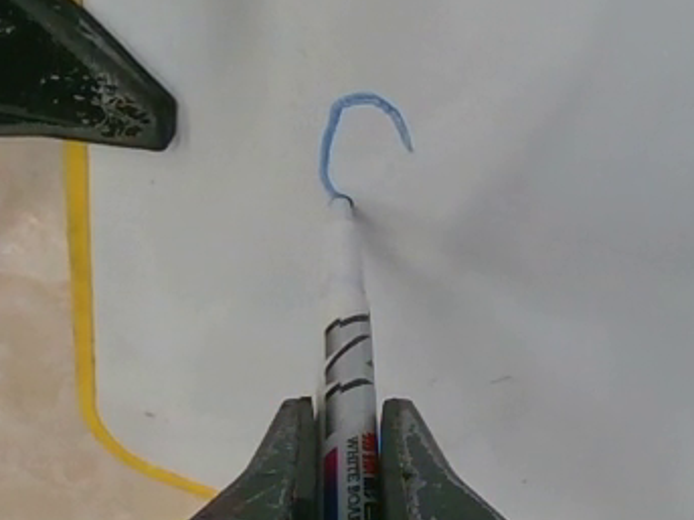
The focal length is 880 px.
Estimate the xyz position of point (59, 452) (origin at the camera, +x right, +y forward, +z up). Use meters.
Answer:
(-0.099, 0.304, -0.067)

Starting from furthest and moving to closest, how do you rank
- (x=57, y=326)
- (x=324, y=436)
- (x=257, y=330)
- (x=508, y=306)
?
(x=57, y=326) > (x=257, y=330) > (x=508, y=306) > (x=324, y=436)

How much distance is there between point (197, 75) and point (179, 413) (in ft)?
0.38

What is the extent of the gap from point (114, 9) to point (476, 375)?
4.49 inches

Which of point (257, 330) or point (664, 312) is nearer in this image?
point (664, 312)

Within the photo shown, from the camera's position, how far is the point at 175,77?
0.592 feet

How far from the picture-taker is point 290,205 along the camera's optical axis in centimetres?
19.4

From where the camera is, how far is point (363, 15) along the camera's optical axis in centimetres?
16.0

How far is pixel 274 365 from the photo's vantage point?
0.23m

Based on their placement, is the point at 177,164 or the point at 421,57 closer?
the point at 421,57

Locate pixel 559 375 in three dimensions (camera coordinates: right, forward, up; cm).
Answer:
(5.0, 20.1, -2.7)

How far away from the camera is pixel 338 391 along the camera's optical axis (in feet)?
0.47

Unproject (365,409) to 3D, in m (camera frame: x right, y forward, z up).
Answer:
(0.003, 0.134, -0.023)

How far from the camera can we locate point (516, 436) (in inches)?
8.62

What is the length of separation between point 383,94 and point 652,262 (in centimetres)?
6.3

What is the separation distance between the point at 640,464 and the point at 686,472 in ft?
0.04

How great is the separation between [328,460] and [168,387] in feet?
0.48

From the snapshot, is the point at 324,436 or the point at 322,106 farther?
the point at 322,106

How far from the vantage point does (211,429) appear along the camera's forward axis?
257 mm

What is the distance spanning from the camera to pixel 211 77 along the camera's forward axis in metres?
0.18

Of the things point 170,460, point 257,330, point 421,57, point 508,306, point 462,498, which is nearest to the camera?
point 462,498

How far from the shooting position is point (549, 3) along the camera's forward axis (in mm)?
148

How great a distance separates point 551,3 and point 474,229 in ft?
0.17
